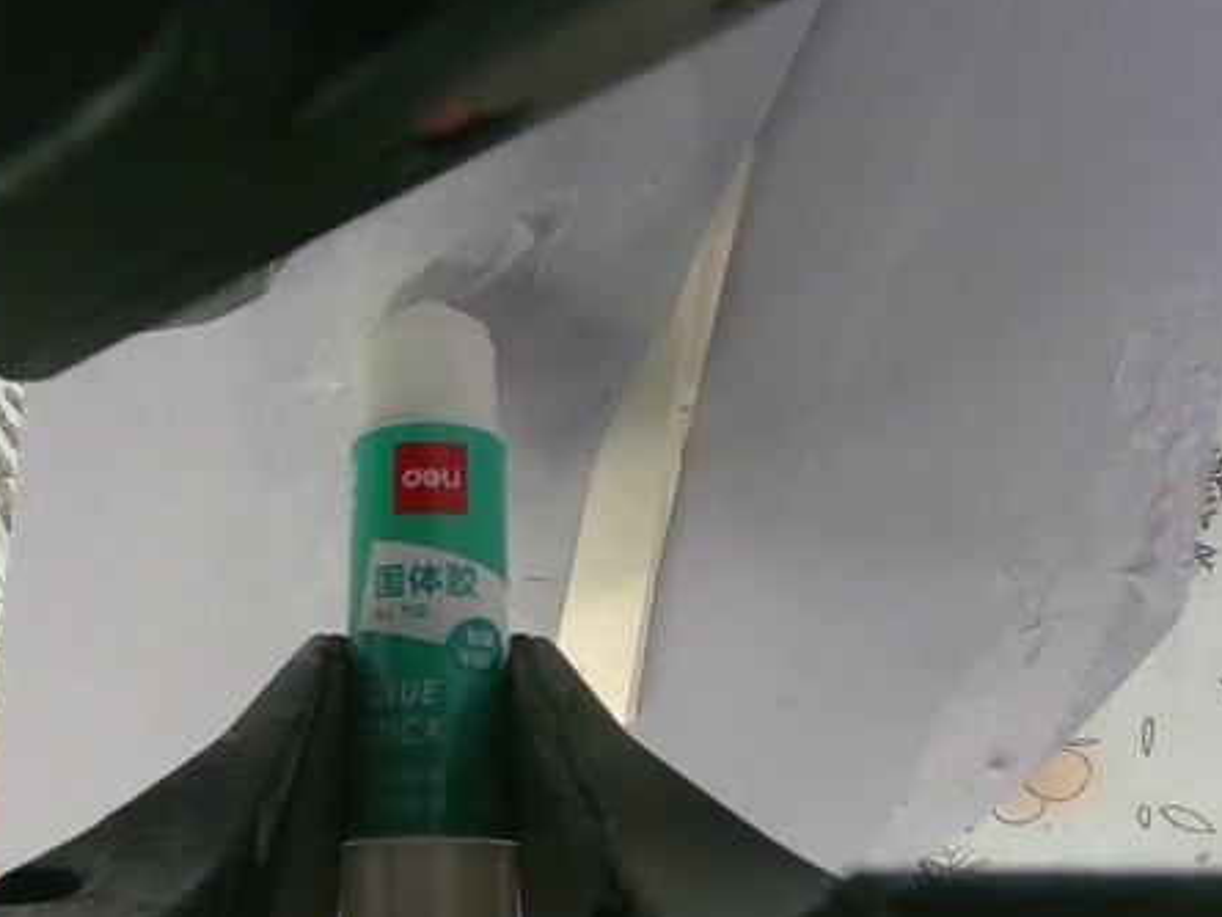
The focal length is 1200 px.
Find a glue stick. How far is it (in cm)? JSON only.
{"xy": [427, 830], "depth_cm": 12.5}
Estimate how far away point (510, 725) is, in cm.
13.3
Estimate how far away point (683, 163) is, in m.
0.148
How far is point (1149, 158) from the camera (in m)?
0.142
